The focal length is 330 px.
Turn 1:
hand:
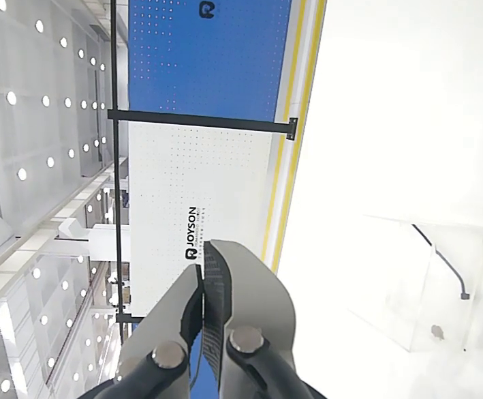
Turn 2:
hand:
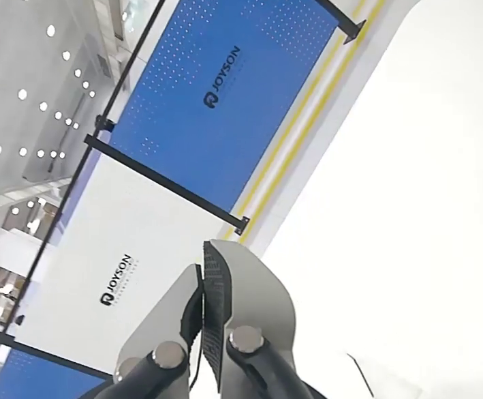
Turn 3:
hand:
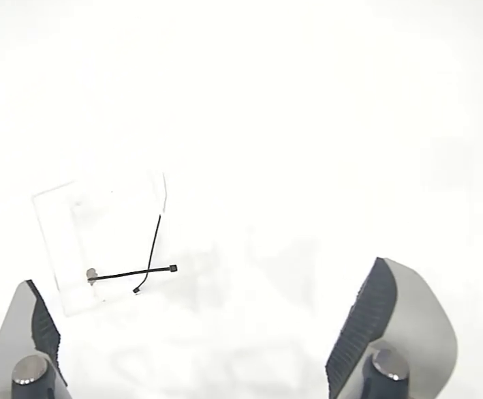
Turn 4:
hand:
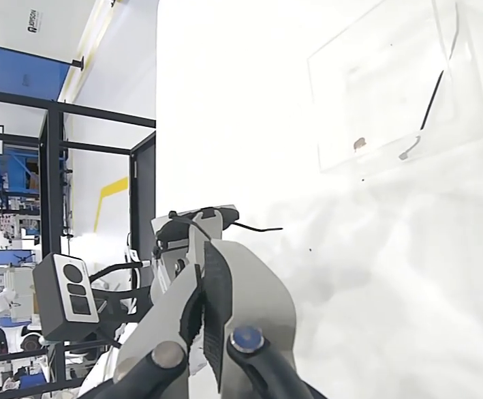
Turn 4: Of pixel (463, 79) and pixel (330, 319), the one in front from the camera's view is pixel (463, 79).
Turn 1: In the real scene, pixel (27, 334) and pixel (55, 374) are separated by 1.2 meters, point to point.
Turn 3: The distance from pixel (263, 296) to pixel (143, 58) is 0.2 meters.
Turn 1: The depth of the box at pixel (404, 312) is 0.3 meters.
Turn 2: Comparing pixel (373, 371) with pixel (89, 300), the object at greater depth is pixel (89, 300).
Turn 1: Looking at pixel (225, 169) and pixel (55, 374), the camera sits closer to pixel (225, 169).
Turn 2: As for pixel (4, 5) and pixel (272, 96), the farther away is pixel (4, 5).
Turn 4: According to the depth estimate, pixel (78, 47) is 3.4 meters from the camera.
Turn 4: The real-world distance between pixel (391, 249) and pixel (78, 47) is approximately 4.0 meters.
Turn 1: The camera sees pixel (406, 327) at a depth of 0.3 meters.
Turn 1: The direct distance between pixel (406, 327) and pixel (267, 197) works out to 1.8 meters.
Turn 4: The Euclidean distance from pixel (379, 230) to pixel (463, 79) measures 0.1 meters.
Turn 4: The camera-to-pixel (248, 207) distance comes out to 0.4 meters.
